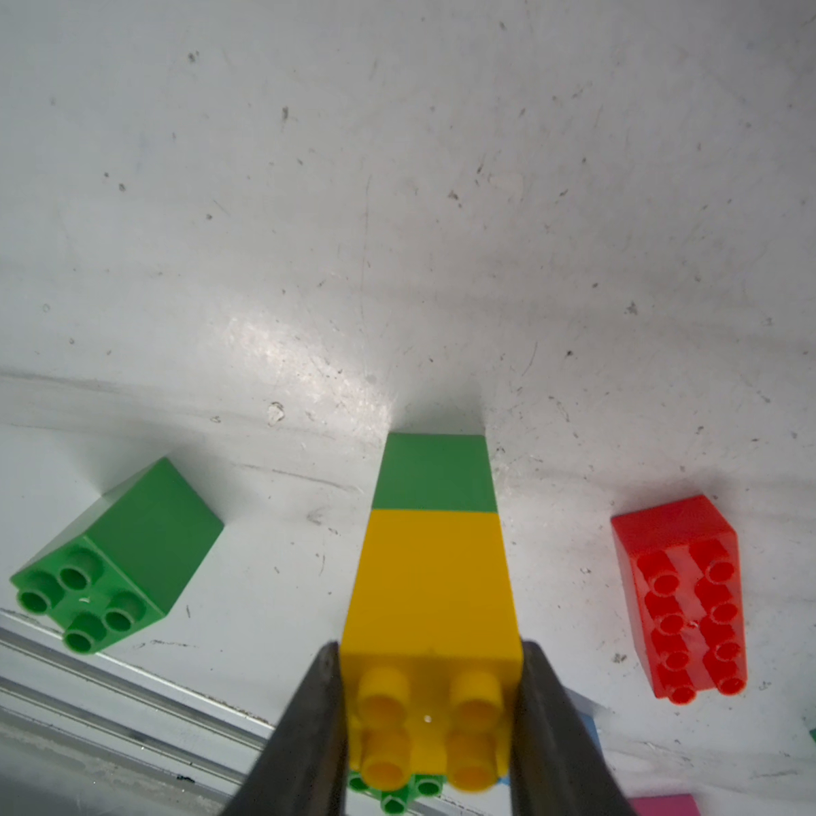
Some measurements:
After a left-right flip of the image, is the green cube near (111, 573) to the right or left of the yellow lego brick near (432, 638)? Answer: right
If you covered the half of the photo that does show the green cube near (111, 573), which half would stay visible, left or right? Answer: right
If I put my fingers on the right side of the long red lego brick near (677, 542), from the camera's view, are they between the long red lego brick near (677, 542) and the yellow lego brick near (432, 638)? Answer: no
